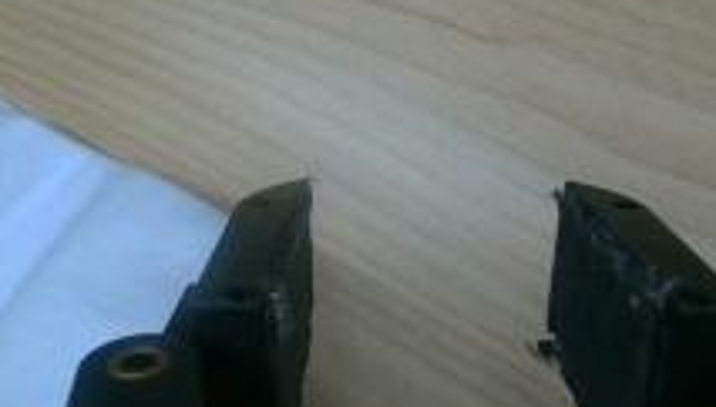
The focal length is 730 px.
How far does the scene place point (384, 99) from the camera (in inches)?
7.53

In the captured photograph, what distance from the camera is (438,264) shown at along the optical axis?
0.17 m

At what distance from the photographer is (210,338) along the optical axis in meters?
0.07

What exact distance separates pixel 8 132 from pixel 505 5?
142mm

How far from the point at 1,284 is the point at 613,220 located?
15.6 cm

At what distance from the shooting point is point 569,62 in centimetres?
18.7

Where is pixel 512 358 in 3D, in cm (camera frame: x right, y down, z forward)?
(3.4, 3.3, 15.8)

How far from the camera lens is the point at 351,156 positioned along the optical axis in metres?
0.19

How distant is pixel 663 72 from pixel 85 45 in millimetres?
161

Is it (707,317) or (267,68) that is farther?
(267,68)

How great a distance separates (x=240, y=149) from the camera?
192 millimetres

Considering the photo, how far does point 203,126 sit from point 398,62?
0.181 ft

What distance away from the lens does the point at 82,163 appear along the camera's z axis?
19.7cm

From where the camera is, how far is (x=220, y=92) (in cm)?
20.1

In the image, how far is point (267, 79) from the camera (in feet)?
0.66

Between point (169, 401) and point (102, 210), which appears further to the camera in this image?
point (102, 210)

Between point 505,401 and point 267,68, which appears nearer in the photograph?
point 505,401

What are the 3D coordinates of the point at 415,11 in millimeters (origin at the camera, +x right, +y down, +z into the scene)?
(16, -53, 202)

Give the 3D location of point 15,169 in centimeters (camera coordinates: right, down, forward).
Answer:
(-9.3, -0.9, 19.9)

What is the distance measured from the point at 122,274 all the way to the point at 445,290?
0.08m

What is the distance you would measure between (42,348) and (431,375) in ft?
0.30

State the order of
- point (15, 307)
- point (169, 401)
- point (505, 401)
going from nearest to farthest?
point (169, 401) < point (505, 401) < point (15, 307)

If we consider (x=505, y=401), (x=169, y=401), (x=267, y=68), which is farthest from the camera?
(x=267, y=68)
